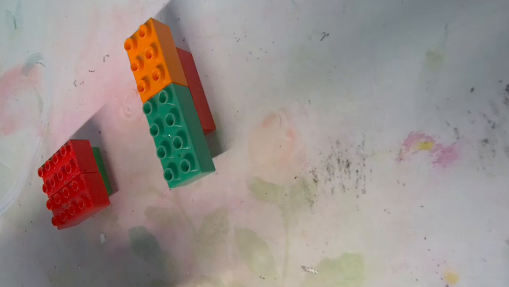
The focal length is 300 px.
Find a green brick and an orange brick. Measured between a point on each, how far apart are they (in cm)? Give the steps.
Green brick: at (177, 132), depth: about 21.3 cm
Orange brick: at (150, 45), depth: about 21.6 cm
Difference in the image plane: about 6.2 cm
Depth difference = 21.6 - 21.3 = 0.3 cm
Total distance = sqrt(difference in the image plane^2 + depth difference^2) = sqrt(6.2^2 + 0.3^2) = 6.2 cm
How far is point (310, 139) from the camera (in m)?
0.204
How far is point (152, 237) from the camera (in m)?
0.290
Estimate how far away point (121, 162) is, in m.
0.304
